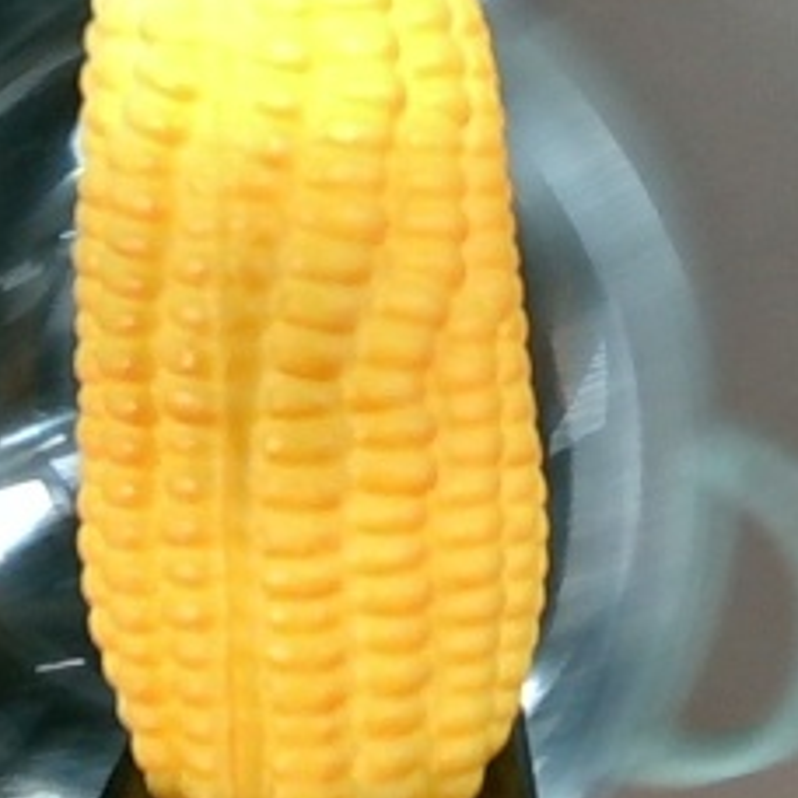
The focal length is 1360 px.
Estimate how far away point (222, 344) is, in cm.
12.5
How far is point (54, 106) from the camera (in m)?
0.284
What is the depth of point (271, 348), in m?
0.125
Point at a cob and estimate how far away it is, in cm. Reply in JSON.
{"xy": [309, 411], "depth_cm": 12.5}
